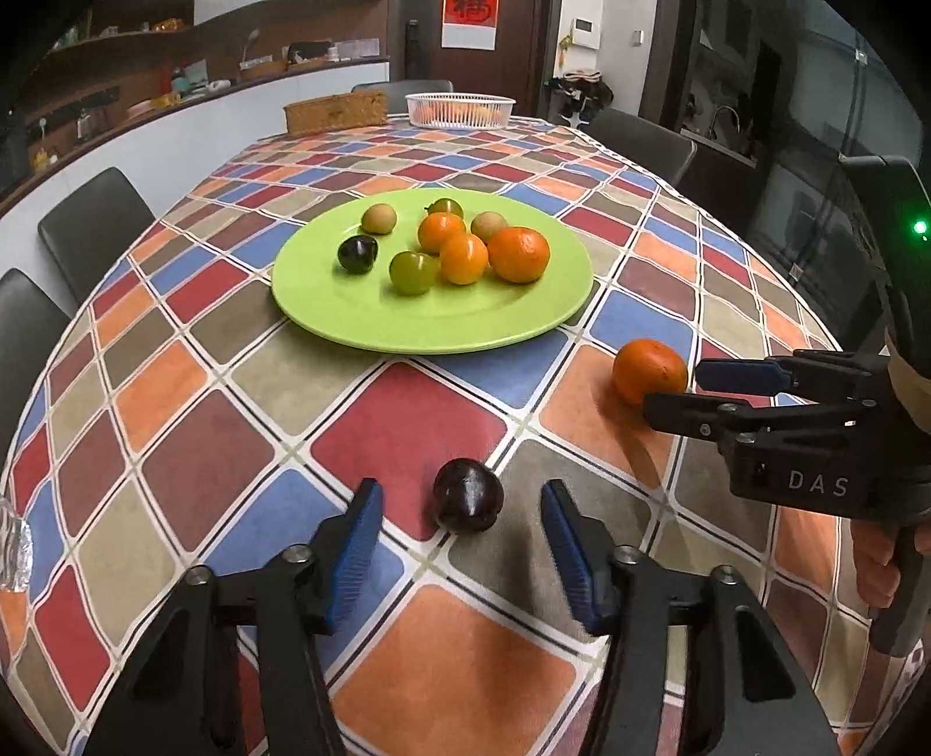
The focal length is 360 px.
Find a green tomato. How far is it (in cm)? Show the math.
Location: (412, 271)
Endpoints: (389, 273), (438, 273)
Size in pixels = 438 - 389 = 49 px
Actual size ≈ 2.9 cm
Depth = focal length × actual size / size in pixels = 360 × 2.9 / 49 = 21.3 cm
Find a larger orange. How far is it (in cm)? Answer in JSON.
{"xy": [518, 253], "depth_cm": 20.4}
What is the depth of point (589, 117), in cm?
150.5
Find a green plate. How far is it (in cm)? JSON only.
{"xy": [356, 310], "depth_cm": 19.2}
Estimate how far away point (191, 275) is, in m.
0.244
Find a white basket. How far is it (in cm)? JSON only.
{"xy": [431, 109], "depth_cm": 59.9}
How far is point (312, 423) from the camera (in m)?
0.158
